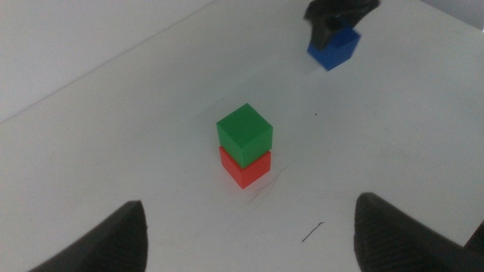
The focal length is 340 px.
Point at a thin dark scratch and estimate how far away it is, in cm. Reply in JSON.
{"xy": [320, 224], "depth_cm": 45.0}
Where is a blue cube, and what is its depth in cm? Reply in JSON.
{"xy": [335, 54], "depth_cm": 47.8}
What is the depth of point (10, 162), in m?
0.55
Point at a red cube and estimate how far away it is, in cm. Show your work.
Position in the image: (246, 176)
Edges: (223, 166), (269, 171)
Span in the image = √((269 - 223)² + (171 - 166)²) = 46 px
True span ≈ 6.5 cm
Distance = focal length × true span / span in the image = 340 × 6.5 / 46 = 48.0 cm
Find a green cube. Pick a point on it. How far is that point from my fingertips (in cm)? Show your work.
Where the fingertips would meet: pixel (256, 219), depth ≈ 11.9 cm
Green cube: pixel (244, 129), depth ≈ 40.4 cm
Forward = object depth - fingertip depth = 40.4 - 11.9 = 28.5 cm
Right of the fingertips ≈ -0.5 cm
Down from the fingertips ≈ -3.8 cm
Distance = √(forward² + right² + down²) = √(28.5² + (-0.5)² + (-3.8)²) = 28.8 cm
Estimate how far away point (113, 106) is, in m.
0.60
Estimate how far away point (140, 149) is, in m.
0.55
